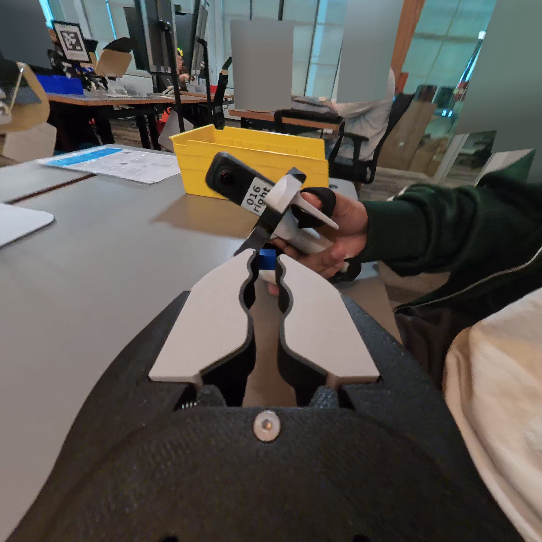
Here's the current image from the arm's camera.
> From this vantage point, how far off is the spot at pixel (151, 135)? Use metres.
2.965 metres
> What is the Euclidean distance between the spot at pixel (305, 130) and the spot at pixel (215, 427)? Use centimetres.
187.9 centimetres
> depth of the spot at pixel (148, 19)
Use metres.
0.873 metres
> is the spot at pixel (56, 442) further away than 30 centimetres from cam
No
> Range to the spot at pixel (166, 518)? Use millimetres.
38 millimetres
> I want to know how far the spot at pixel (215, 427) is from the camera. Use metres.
0.050 metres
